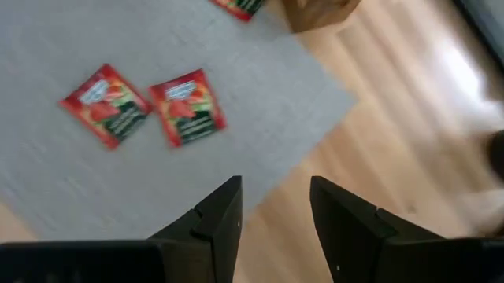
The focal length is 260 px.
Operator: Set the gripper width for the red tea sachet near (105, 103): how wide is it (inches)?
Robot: Maybe 3.0 in.
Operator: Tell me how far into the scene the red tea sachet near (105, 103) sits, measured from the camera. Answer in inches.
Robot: I'd say 11.0 in.
